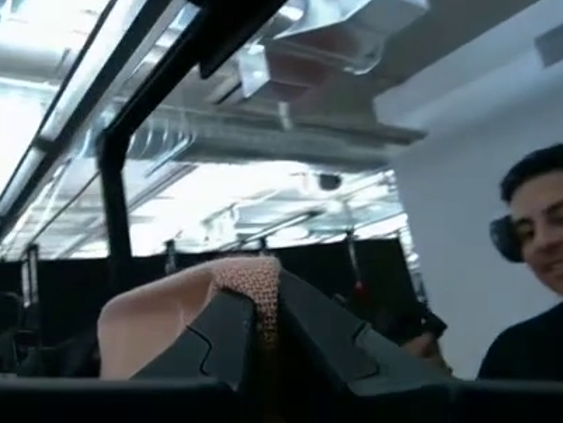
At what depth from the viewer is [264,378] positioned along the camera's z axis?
81 mm

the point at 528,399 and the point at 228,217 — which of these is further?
the point at 228,217

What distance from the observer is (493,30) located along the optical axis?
2.959 meters

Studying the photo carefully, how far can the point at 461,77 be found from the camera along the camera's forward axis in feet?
10.073

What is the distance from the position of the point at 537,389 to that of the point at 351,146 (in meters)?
3.233

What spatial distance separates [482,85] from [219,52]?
2710 mm

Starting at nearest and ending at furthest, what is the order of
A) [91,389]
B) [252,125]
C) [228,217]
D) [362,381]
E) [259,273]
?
[91,389] → [362,381] → [259,273] → [252,125] → [228,217]

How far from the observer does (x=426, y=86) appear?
3.218 m

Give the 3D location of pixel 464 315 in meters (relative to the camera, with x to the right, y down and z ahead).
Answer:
(1.130, 0.653, 3.016)

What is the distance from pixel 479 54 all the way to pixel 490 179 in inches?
31.14

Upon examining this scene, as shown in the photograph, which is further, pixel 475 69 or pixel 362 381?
pixel 475 69

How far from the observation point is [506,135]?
289.1cm

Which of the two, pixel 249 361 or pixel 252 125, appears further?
pixel 252 125

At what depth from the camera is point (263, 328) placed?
8.2 cm

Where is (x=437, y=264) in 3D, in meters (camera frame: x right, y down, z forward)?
(1.006, 0.350, 3.135)

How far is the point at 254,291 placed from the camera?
0.088 m

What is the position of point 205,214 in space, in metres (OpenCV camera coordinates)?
(-0.615, 0.022, 3.603)

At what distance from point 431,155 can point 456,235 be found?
1.818 ft

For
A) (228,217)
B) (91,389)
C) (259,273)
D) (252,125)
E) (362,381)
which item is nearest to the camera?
(91,389)

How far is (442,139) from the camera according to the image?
3.138 meters

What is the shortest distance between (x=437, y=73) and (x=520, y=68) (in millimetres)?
490

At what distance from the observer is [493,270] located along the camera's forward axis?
2.914 m

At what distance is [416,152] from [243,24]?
277.5 centimetres
